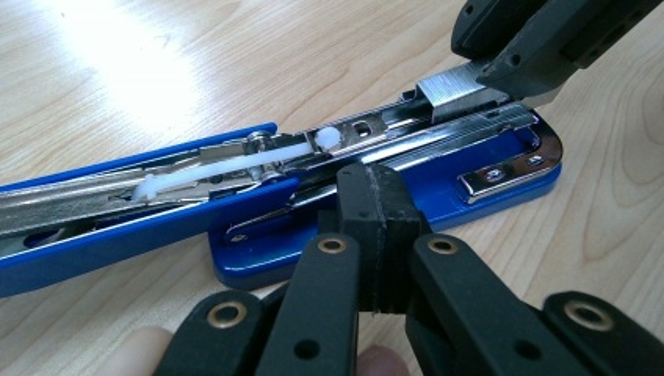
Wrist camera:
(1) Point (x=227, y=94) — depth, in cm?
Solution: about 16.3cm
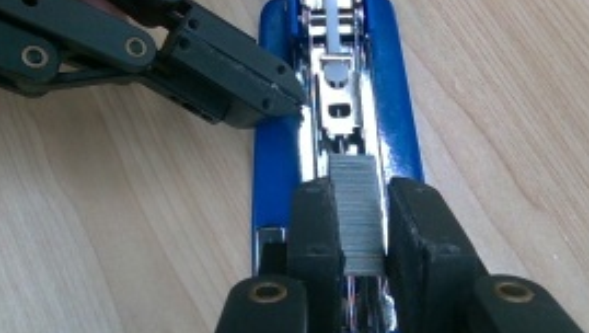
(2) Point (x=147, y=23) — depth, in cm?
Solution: about 13.9cm
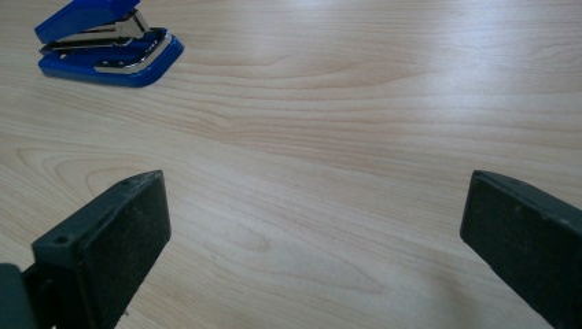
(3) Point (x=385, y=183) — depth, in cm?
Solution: about 13.5cm
